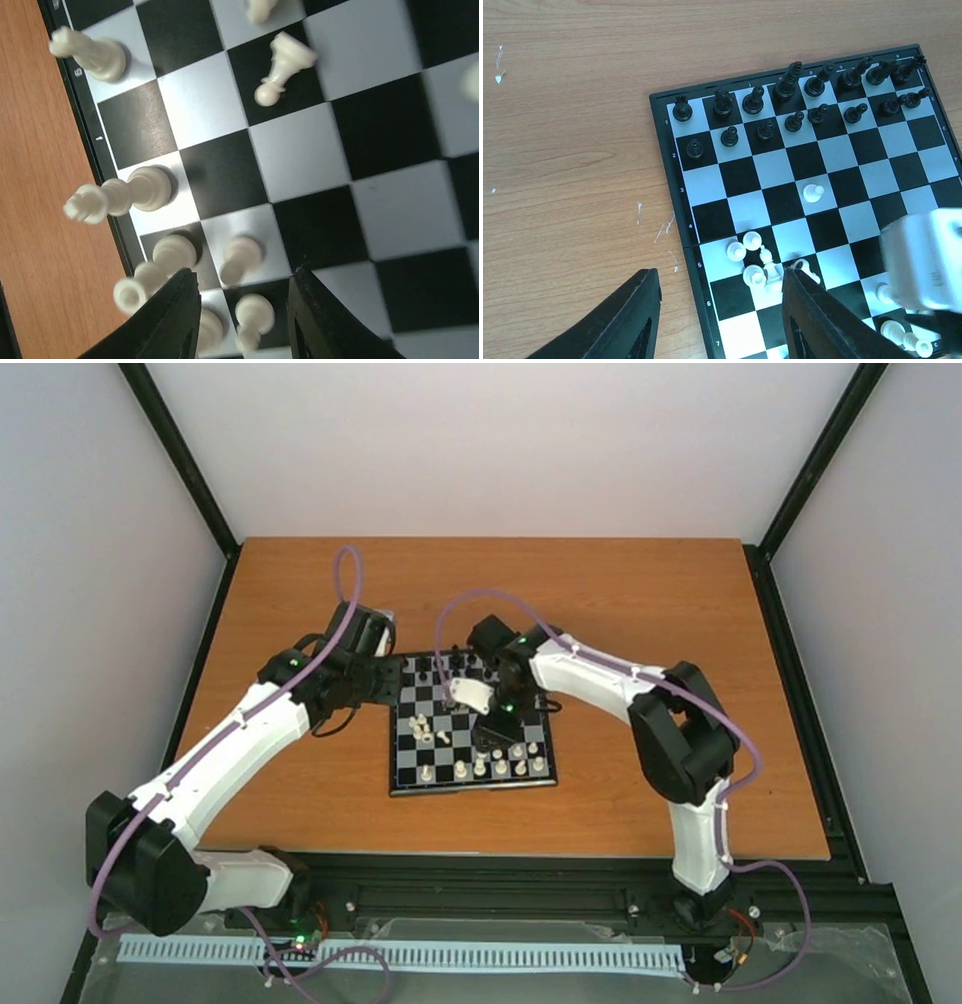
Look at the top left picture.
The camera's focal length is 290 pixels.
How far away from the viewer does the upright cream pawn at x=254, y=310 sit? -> approximately 119 mm
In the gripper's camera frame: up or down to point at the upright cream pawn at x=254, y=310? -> down
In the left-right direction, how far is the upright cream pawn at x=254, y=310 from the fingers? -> 5 mm right
